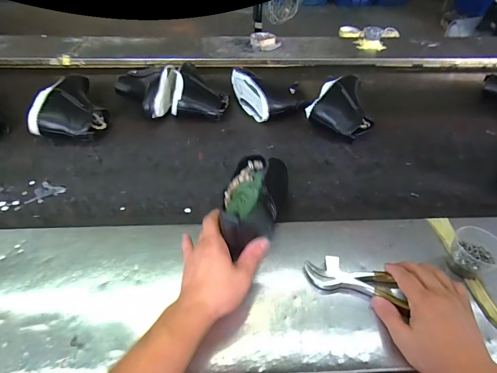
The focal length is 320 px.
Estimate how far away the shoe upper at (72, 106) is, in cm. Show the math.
Opposite edges: (26, 115), (109, 115)
True size ≈ 20.4 cm
Apparent size = 109 − 26 = 83 px
Distance from the camera = focal length × true size / apparent size = 320 × 20.4 / 83 = 78.7 cm
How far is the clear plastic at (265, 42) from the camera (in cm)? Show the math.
Opposite edges: (249, 41), (281, 43)
True size ≈ 10.9 cm
Apparent size = √((281 − 249)² + (43 − 41)²) = 32 px
Distance from the camera = focal length × true size / apparent size = 320 × 10.9 / 32 = 109.0 cm
